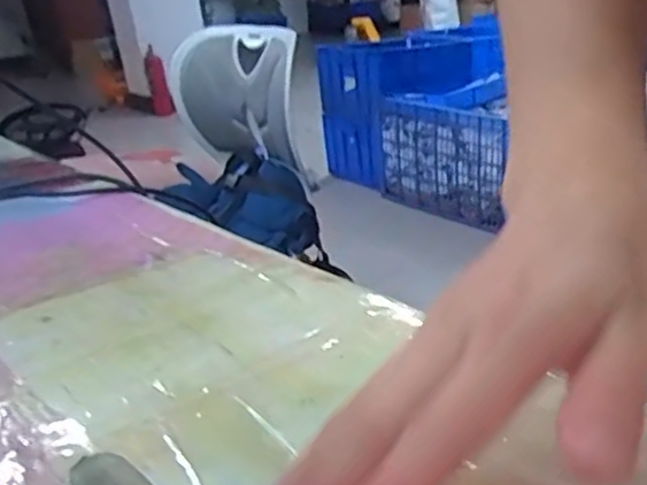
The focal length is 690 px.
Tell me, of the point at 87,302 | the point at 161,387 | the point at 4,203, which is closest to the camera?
the point at 161,387

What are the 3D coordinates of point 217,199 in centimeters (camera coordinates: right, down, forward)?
(-15.9, -5.9, 115.4)

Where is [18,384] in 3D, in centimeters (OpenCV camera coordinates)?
(-13.8, 6.8, 33.1)

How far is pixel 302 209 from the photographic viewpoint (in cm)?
102.1

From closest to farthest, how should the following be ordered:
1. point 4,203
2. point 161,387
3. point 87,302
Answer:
point 161,387 < point 87,302 < point 4,203

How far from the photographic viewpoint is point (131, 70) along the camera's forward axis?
283.5cm

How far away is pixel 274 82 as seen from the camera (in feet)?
3.25

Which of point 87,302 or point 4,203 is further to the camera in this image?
point 4,203

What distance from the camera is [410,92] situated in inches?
96.68

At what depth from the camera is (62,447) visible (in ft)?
0.92

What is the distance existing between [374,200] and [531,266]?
2.57 meters

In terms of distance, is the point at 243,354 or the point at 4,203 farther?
the point at 4,203

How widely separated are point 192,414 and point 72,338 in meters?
0.11

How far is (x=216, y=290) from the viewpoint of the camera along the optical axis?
0.42 m

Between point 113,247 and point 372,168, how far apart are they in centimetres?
217.5

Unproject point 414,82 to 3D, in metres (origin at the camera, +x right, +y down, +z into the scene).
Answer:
(0.336, -0.541, 2.538)

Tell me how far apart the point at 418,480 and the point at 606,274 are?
81 mm

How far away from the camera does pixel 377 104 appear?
245.7cm

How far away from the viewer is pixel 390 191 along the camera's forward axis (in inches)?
104.08

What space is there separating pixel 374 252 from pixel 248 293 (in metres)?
2.30

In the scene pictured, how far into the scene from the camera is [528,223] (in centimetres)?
21.4

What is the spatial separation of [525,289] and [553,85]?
4.21 inches
